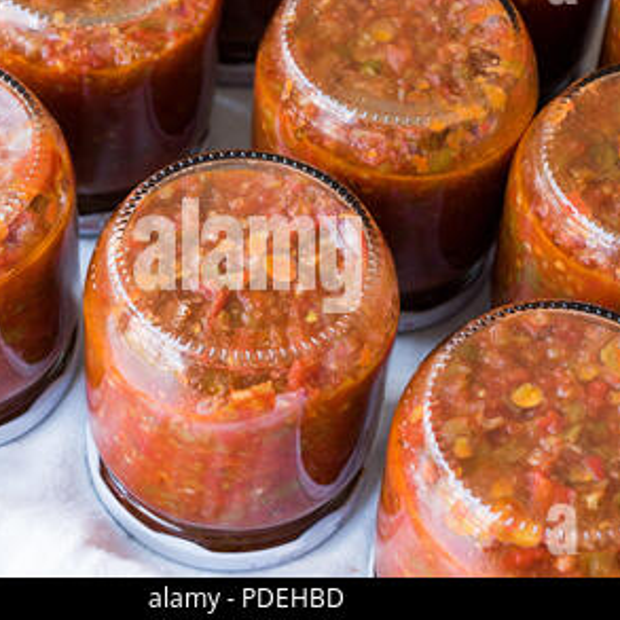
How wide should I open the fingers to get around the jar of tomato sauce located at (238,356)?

72 millimeters

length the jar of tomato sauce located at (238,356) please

102 millimeters

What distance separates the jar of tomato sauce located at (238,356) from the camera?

462 millimeters

